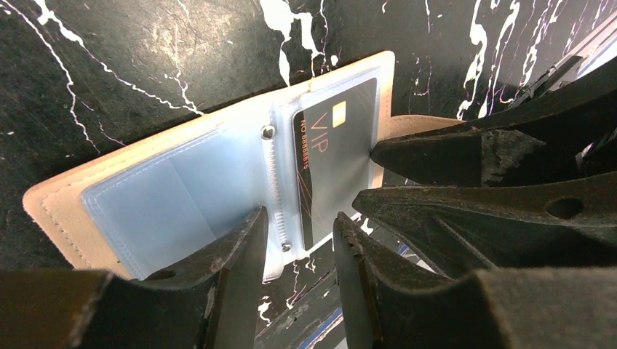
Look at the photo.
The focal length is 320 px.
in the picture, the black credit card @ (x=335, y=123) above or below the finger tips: Above.
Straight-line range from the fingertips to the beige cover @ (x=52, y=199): 9.3 cm.
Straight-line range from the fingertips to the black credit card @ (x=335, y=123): 4.6 cm.
